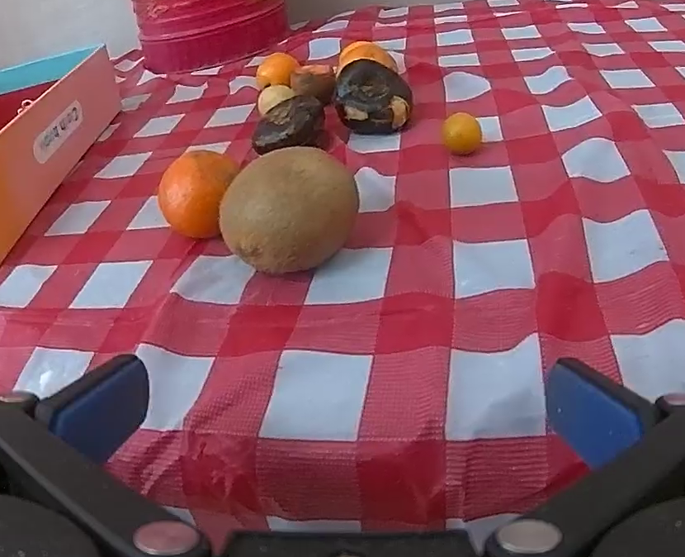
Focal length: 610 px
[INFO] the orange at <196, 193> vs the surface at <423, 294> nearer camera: The surface at <423, 294>.
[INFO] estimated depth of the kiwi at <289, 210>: 9 inches.
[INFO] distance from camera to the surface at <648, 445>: 3 inches.
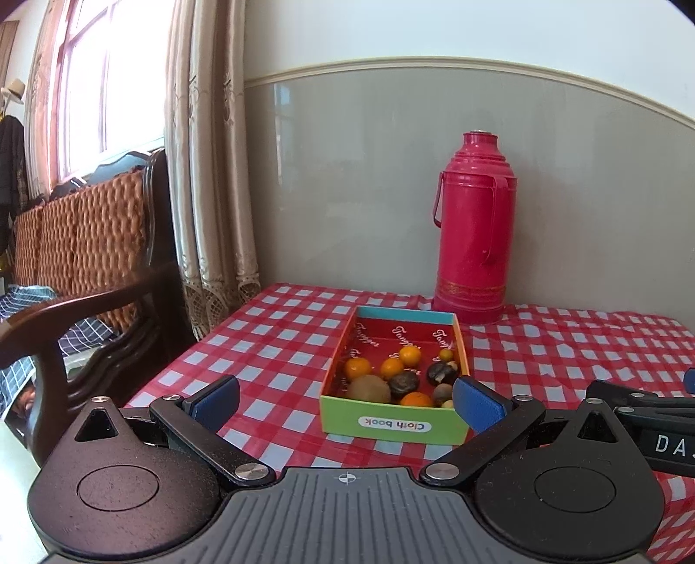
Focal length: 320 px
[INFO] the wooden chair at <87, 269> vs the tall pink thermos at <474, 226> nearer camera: The tall pink thermos.
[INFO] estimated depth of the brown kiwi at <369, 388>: 14 inches.
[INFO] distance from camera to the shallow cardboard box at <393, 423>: 12 inches.
